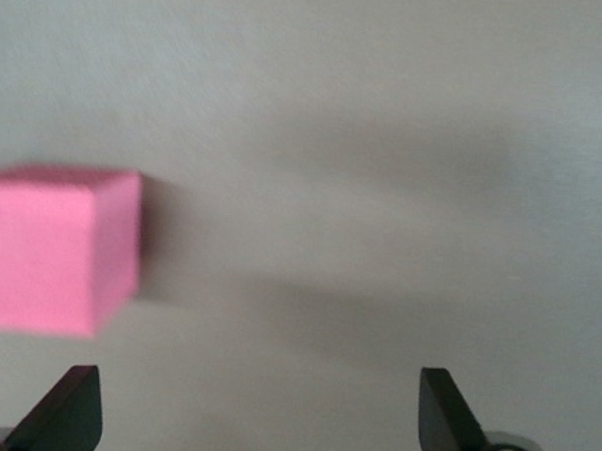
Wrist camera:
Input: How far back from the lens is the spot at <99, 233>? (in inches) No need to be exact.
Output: 8 inches.
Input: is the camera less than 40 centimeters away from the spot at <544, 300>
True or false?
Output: True.
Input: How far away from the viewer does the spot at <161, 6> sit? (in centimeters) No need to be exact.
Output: 24 centimeters.
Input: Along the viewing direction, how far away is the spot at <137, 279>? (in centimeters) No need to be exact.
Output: 27 centimeters.
